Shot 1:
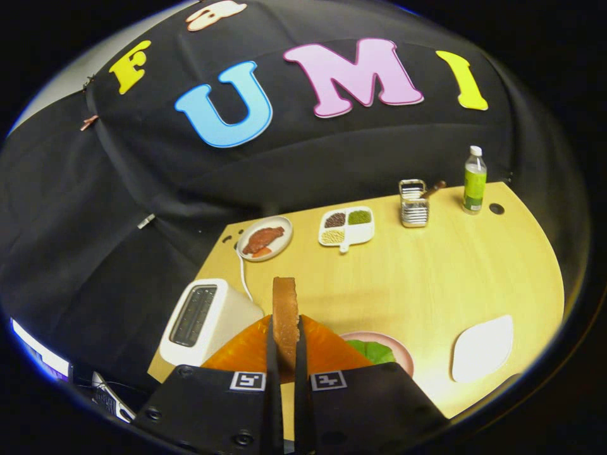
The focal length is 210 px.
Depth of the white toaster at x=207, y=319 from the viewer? 27.8 centimetres
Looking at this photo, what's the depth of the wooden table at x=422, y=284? 36.1 centimetres
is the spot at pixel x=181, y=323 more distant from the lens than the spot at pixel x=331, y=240 no
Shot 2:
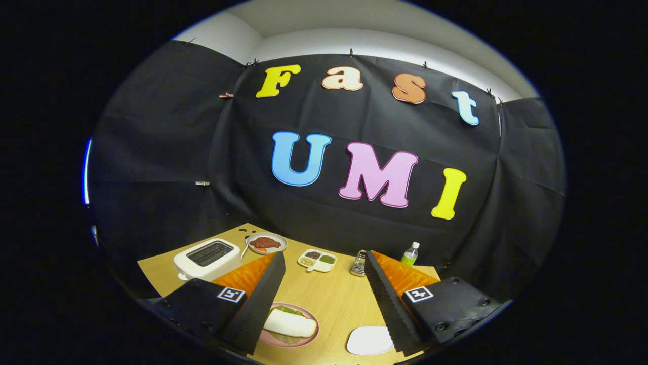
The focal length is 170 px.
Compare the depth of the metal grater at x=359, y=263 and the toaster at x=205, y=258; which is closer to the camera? the toaster
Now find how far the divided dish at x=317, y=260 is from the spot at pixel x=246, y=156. 78.6 centimetres
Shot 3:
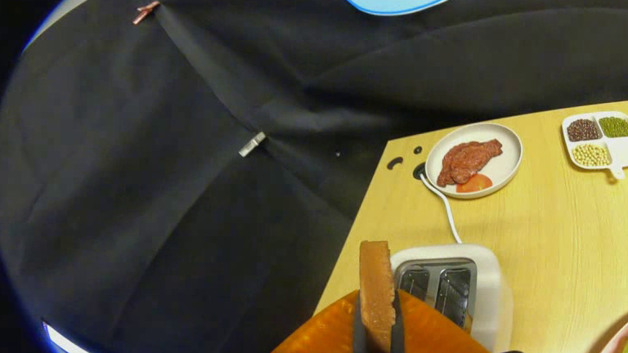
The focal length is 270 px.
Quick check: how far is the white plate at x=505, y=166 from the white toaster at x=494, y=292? 34.4 centimetres
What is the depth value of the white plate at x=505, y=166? 39.6 centimetres
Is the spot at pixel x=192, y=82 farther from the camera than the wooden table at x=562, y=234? yes
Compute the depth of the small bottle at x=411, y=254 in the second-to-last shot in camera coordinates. 55.1 centimetres
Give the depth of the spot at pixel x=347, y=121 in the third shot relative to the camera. 76.4 centimetres
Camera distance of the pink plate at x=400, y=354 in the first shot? 25.1 centimetres
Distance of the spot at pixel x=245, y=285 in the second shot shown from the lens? 8.0 centimetres
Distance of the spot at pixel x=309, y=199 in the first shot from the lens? 74.5 centimetres
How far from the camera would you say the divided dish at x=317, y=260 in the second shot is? 65.7 centimetres
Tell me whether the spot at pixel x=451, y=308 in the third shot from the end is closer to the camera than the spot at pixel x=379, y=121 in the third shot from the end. yes
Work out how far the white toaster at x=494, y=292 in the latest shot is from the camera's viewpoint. 15.5 centimetres
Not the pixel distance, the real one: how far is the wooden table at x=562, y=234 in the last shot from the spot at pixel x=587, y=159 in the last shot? 16.2 centimetres
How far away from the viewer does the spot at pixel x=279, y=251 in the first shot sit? 59.9 centimetres
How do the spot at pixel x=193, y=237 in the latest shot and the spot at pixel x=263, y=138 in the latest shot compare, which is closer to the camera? the spot at pixel x=193, y=237 in the latest shot
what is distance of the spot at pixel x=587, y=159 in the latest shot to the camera 26.0 centimetres
